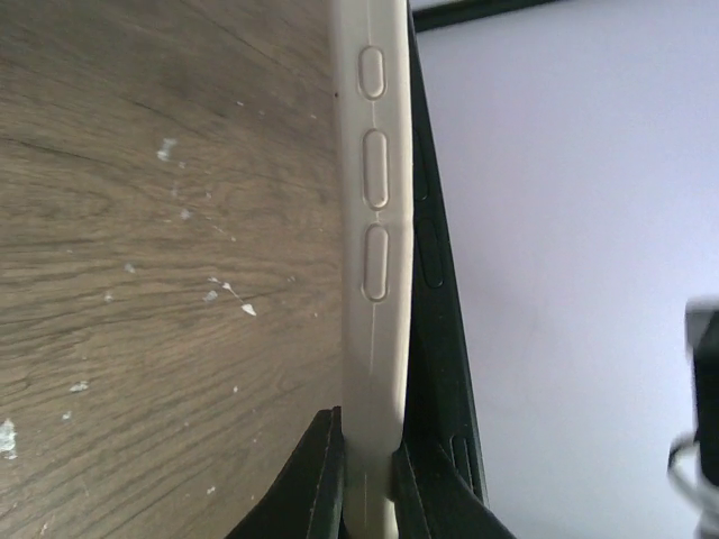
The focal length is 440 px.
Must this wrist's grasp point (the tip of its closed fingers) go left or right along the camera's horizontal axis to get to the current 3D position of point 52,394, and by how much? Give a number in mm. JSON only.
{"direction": "left", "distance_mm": 167}

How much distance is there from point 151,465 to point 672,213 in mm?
745

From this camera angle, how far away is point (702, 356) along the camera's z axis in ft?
0.55

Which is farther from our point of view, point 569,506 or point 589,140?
point 569,506

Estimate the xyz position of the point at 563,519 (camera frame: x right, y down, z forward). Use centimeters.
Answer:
(34.6, 42.7, 75.6)

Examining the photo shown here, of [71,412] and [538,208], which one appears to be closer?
[71,412]

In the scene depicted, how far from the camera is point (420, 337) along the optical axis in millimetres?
83

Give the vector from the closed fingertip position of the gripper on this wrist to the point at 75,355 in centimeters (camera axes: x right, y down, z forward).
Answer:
(-16.2, 1.1, 14.9)

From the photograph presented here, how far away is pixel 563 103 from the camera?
70.2 centimetres

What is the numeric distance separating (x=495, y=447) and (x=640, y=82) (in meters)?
0.64

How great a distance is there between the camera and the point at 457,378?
8.3 centimetres

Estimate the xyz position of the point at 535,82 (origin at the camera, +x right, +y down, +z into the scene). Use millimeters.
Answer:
(280, -312, 714)

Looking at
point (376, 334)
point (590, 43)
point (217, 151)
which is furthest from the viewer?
point (590, 43)

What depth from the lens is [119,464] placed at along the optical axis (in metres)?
0.27

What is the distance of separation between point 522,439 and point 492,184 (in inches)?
17.65

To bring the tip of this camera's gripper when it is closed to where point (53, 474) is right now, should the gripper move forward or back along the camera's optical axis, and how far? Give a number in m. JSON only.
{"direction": "forward", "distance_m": 0.136}

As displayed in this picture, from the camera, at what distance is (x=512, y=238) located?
0.75 m

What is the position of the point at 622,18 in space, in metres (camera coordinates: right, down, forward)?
(0.395, -0.389, 0.664)

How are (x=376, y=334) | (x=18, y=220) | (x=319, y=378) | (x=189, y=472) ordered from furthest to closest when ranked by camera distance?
1. (x=319, y=378)
2. (x=189, y=472)
3. (x=18, y=220)
4. (x=376, y=334)

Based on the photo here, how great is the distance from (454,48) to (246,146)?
1.722 ft

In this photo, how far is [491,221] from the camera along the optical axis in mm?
756

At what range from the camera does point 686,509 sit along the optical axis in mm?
682

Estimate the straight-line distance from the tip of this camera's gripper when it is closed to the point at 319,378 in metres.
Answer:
0.43

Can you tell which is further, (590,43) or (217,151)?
(590,43)

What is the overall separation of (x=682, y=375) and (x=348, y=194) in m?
0.80

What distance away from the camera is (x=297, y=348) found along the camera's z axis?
470 mm
